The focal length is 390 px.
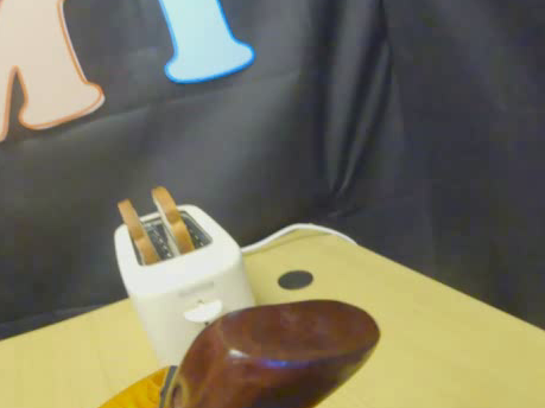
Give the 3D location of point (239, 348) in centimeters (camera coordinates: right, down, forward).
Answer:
(-0.5, 2.8, 6.1)

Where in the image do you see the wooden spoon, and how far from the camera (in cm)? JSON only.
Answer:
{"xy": [263, 374], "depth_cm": 5.9}

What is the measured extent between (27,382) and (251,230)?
49.7 centimetres

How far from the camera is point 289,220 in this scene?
0.757 m

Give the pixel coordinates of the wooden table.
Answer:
[512, 397]

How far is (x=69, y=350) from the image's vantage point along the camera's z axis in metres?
0.446

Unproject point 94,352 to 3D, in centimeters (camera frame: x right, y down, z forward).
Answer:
(-23.8, 23.4, 44.1)

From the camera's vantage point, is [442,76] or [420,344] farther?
[442,76]

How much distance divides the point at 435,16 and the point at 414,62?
0.138 metres

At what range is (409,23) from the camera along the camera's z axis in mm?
733

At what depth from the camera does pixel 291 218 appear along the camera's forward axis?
2.487 feet

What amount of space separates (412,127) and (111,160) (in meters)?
0.664

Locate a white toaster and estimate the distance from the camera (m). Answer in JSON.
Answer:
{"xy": [181, 285], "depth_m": 0.328}

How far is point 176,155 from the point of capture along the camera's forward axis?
65.9cm

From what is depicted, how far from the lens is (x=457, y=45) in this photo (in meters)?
0.676

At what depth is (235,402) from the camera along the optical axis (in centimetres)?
6.1

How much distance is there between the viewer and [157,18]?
595 millimetres

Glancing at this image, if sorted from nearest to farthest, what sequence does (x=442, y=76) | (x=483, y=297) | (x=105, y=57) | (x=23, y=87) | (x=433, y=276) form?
(x=23, y=87) → (x=105, y=57) → (x=442, y=76) → (x=483, y=297) → (x=433, y=276)

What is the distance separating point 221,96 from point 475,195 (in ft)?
1.954

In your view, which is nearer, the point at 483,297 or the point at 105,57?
the point at 105,57
